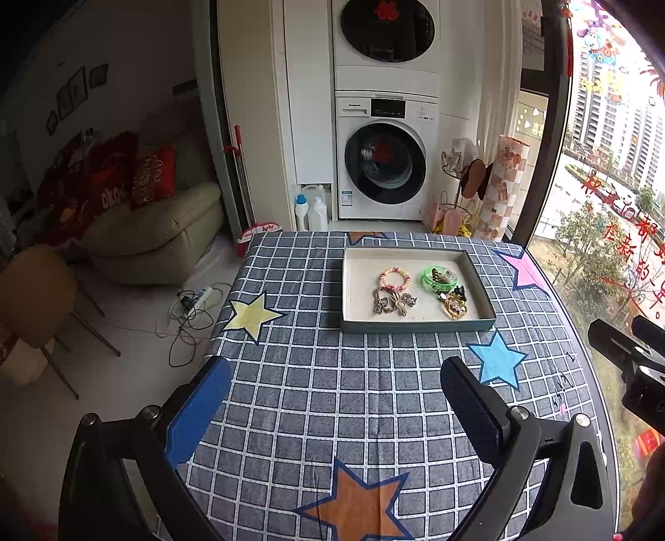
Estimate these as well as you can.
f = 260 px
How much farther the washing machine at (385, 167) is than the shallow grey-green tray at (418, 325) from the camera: 938 millimetres.
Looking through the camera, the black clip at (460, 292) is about 479 millimetres away.
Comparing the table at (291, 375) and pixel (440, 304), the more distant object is pixel (440, 304).
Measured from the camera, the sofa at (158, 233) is 962 millimetres away.
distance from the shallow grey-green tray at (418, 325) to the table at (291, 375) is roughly 228 millimetres
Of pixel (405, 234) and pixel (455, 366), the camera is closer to pixel (455, 366).
